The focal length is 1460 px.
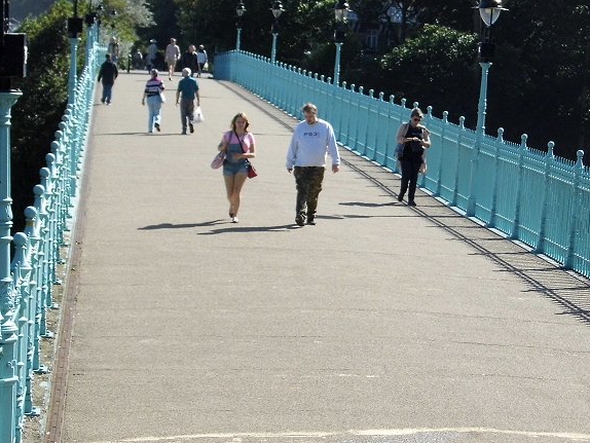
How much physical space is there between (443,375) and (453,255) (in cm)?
650

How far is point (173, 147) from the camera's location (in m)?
31.3

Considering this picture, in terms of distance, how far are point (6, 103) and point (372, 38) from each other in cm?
6634

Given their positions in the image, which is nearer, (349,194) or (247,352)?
(247,352)

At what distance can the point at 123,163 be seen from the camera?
27347 millimetres

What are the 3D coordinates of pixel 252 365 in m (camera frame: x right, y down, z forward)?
(-0.33, 1.11, 11.27)

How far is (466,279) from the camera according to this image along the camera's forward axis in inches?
624

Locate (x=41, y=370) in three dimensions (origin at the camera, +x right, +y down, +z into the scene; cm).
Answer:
(-186, 110, 1086)

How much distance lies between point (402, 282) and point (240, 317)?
2.74m

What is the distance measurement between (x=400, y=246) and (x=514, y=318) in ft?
14.5

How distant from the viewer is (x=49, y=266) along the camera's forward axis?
13039mm

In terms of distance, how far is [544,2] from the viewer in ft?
197

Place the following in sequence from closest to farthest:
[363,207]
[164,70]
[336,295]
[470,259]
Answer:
[336,295], [470,259], [363,207], [164,70]

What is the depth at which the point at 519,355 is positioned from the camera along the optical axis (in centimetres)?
1208

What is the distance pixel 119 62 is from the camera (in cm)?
7055

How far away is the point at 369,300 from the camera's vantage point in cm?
1409

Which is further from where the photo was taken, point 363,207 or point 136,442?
point 363,207

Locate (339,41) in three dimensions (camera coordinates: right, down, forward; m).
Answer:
(1.38, -5.54, 45.13)

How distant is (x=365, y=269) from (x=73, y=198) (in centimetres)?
535

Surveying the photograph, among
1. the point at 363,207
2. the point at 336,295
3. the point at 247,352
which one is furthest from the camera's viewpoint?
the point at 363,207

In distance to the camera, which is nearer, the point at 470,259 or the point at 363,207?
the point at 470,259

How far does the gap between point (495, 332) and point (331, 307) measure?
159 cm

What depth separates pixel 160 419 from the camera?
9709 mm
